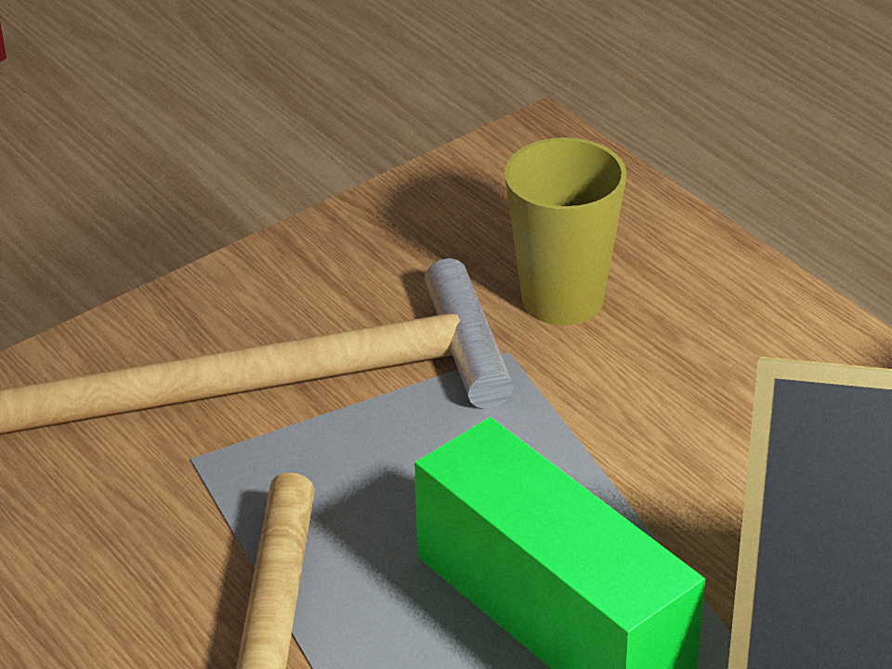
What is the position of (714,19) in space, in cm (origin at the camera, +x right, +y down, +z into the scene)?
(34.3, -40.2, 279.3)

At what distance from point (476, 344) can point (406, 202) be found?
0.184 m

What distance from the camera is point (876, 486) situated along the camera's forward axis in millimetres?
1038

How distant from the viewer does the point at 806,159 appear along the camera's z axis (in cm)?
255.7

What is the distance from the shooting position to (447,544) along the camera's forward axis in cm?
115.1

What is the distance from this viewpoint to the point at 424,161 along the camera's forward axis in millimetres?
1466

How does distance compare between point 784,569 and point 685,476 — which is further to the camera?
point 685,476

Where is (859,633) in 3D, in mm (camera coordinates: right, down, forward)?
(197, 142, 1045)

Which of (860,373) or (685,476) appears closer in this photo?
(860,373)

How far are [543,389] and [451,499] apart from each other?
18.0 centimetres

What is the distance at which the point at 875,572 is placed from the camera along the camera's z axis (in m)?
1.042

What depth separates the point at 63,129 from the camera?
263.0cm

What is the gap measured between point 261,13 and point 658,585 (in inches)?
73.43

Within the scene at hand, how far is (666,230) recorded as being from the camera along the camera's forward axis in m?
1.403

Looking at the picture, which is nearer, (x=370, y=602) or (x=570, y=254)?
(x=370, y=602)

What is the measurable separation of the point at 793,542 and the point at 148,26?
190.4 centimetres

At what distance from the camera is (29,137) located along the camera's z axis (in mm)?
2619
